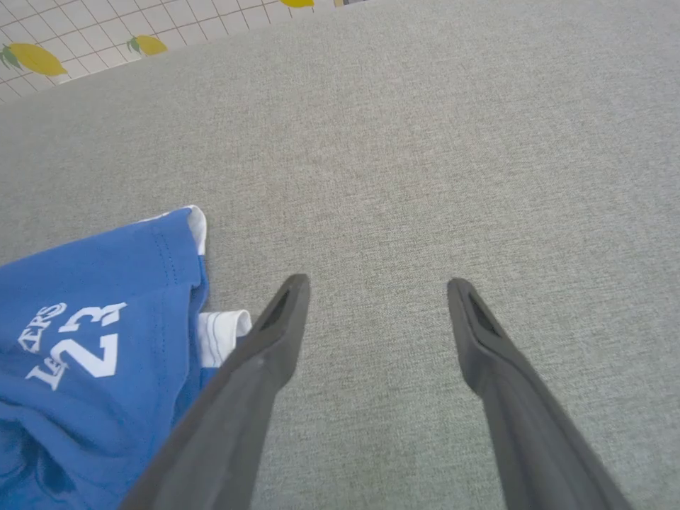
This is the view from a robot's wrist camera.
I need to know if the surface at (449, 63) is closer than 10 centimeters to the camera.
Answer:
no
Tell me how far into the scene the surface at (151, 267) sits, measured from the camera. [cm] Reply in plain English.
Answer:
In camera coordinates, the surface at (151, 267) has a depth of 18.9 centimeters.
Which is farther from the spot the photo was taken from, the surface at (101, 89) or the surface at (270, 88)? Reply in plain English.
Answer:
Looking at the surface at (101, 89) and the surface at (270, 88), the one further back is the surface at (101, 89).
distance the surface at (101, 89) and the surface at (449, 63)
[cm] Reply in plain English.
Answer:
The direct distance between the surface at (101, 89) and the surface at (449, 63) works out to 30.0 centimeters.
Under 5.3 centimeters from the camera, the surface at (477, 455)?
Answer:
no
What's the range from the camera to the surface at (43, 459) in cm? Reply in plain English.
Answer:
In this image, the depth of the surface at (43, 459) is roughly 14.7 centimeters.
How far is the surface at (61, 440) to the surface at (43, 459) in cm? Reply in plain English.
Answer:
The Euclidean distance from the surface at (61, 440) to the surface at (43, 459) measures 1.3 centimeters.
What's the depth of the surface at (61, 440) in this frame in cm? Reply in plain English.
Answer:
From the viewpoint of this photo, the surface at (61, 440) is 14.5 centimeters away.
